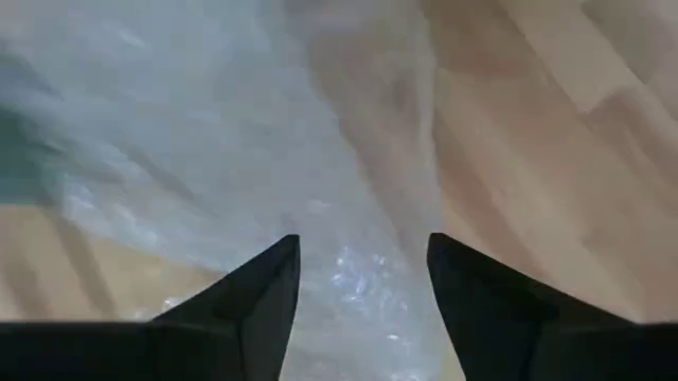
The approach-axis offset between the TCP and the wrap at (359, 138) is 4 inches.
